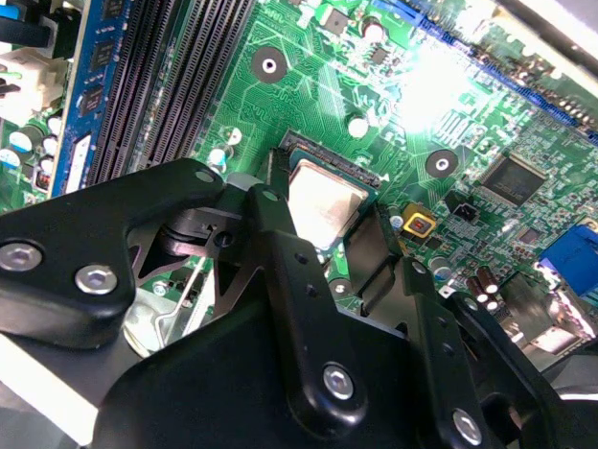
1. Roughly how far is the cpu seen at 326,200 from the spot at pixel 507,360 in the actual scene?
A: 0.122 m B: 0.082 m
B
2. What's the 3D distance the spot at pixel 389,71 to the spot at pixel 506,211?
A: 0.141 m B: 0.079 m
B
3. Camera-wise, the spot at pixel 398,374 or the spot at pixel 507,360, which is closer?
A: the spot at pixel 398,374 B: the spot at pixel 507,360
A
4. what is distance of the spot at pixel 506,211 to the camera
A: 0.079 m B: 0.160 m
B
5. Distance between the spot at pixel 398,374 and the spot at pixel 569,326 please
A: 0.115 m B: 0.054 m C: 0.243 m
A
